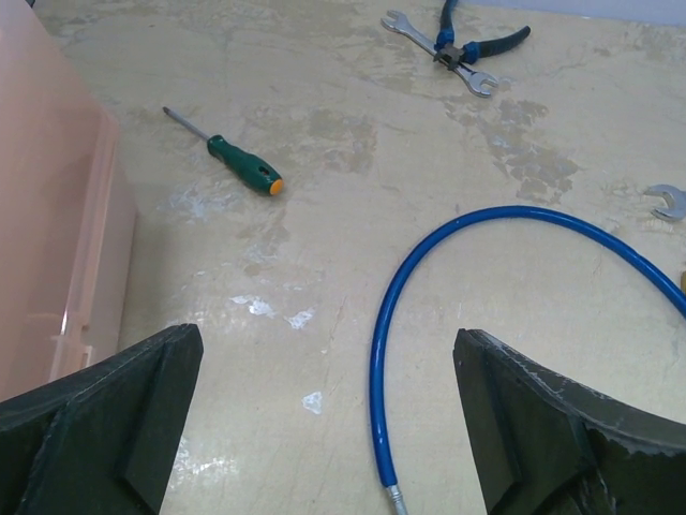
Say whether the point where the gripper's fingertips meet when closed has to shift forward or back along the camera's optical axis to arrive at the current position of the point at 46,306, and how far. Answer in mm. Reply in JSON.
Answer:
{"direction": "forward", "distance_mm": 105}

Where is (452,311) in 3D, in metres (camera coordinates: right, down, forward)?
(0.099, 0.048, 0.410)

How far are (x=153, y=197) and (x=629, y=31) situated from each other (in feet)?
2.147

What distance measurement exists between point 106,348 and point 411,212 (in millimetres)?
288

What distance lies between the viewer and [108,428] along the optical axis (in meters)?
0.092

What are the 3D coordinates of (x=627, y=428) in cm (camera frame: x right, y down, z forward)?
(4.4, 2.6, 7.0)

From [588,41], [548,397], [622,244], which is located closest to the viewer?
[548,397]

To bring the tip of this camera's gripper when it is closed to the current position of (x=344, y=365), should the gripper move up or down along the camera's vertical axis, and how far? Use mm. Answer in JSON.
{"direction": "down", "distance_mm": 63}

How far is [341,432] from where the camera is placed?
357 millimetres

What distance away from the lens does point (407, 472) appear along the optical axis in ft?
1.141

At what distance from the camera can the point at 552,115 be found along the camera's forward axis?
535mm

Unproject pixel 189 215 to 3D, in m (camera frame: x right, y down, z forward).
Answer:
(-0.143, -0.039, 0.430)

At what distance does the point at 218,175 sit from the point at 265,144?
0.060 meters

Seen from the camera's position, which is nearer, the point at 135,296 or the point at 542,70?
the point at 135,296

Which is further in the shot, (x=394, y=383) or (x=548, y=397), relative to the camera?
(x=394, y=383)

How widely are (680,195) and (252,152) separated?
45.8 centimetres

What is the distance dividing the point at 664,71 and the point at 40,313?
0.731 m

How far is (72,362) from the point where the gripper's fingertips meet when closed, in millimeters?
185

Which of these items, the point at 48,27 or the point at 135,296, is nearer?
the point at 135,296

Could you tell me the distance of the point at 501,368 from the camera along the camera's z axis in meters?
0.105

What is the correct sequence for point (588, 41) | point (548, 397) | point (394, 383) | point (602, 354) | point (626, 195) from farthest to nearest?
point (588, 41), point (626, 195), point (602, 354), point (394, 383), point (548, 397)

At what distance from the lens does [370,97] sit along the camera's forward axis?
1.705 feet

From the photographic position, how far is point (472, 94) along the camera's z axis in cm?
53.7

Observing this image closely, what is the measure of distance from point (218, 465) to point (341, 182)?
0.275 metres

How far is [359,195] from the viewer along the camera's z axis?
1.502 feet

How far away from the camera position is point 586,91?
0.559 meters

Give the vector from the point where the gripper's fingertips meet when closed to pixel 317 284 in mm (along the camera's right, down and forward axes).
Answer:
(-17, -1, 263)
